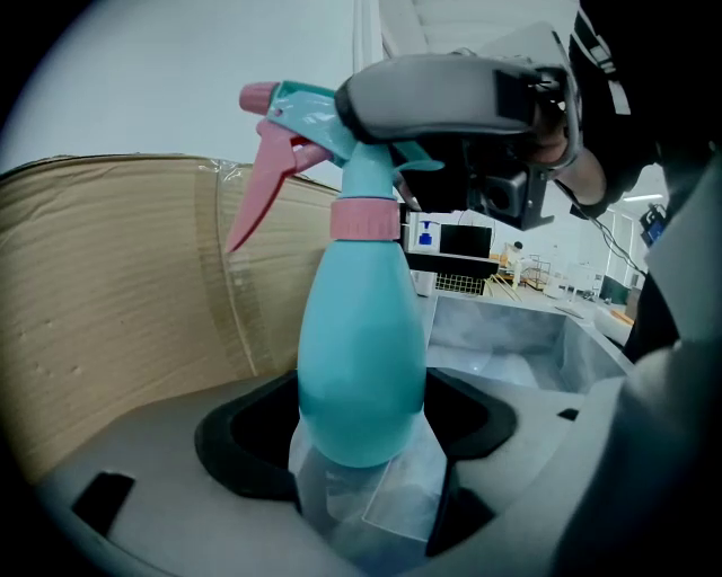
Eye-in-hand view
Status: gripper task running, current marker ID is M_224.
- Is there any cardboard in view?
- Yes, there is brown cardboard on the left side.
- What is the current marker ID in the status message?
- The current marker ID is M_224.
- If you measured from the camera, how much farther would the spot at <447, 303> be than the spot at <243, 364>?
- 25.2 centimetres
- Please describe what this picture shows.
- A teal spray bottle with a pink trigger and collar is held upright near brown cardboard, with dark gripper parts around it and a bright, white room behind.
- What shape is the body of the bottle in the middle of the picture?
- Rounded, like a teardrop or pear
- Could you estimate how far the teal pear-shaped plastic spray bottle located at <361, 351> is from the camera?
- 5.7 centimetres
